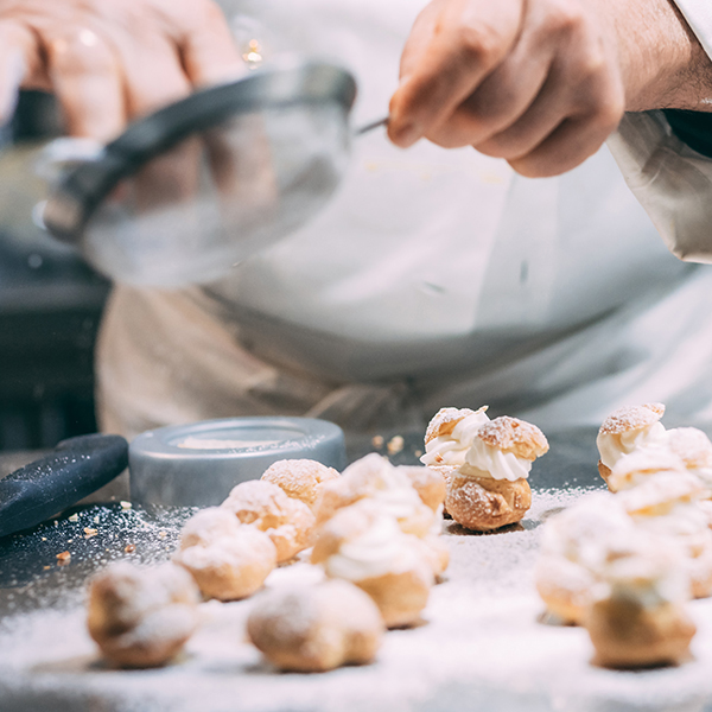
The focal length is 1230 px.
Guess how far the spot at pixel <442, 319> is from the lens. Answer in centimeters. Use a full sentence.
The range from the camera to the spot at pixel <442, 319> is 91.6 cm.

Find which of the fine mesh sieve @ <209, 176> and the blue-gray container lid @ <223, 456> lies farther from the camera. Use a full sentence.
As for the fine mesh sieve @ <209, 176> and the blue-gray container lid @ <223, 456>, the farther away is the blue-gray container lid.

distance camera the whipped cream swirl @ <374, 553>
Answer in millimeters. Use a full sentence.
Measured from the camera, the whipped cream swirl @ <374, 553> is 514 mm away.

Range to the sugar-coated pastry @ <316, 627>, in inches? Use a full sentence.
Seen from the camera, the sugar-coated pastry @ <316, 627> lies at a depth of 18.6 in.

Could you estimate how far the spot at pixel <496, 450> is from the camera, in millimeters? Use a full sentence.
Relative to the camera, the spot at pixel <496, 450> sits at a depth of 633 mm.

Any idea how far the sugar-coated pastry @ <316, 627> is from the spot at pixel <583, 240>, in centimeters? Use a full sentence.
The estimated distance from the spot at pixel <583, 240> to the sugar-coated pastry @ <316, 627> is 50.5 cm.

